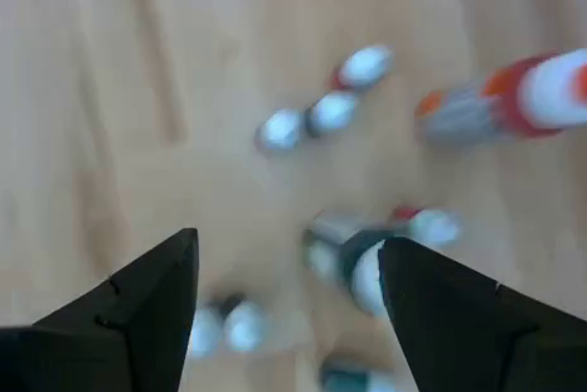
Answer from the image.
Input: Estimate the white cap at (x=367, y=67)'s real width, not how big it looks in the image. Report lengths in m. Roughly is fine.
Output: 0.02 m
